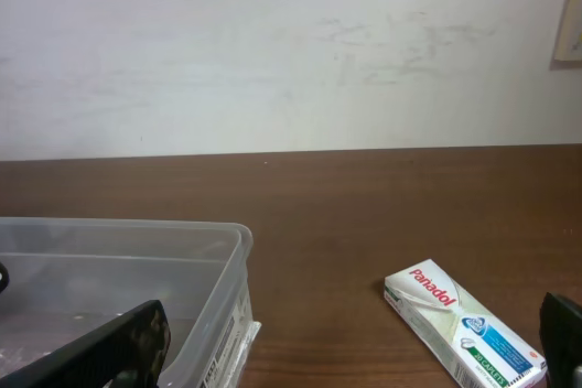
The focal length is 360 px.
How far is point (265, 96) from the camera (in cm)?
58.5
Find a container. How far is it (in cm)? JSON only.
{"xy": [89, 266], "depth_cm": 28.8}
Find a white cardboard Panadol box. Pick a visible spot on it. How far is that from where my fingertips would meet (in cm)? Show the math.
Where the fingertips would meet: at (338, 319), depth ≈ 9.5 cm
White cardboard Panadol box: at (486, 356), depth ≈ 23.7 cm
Ahead = object depth − fingertip depth = 23.7 − 9.5 = 14.2 cm
Right of the fingertips ≈ 9.8 cm
Down from the fingertips ≈ 7.7 cm
Straight-line distance = √(ahead² + right² + down²) = √(14.2² + 9.8² + 7.7²) = 18.9 cm
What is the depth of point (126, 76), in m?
0.571
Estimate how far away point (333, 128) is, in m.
0.611
